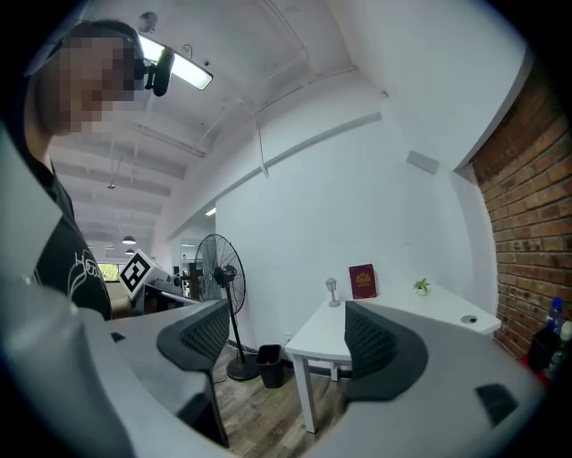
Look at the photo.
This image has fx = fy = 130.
Find the depth of the fan at (217, 269). Give it in centimetres.
Answer: 114.5
When you look at this picture and think about how far things are from the camera, which would you say is nearer, the spot at pixel (290, 224) or the spot at pixel (397, 235)?
Answer: spot at pixel (397, 235)
Measure the straight-line distance from the spot at pixel (176, 146) to the fan at (217, 269). Give it in centimetres.
Answer: 227.7
Say which is more distant from the camera: the spot at pixel (345, 141) or the spot at pixel (208, 139).
Answer: spot at pixel (208, 139)
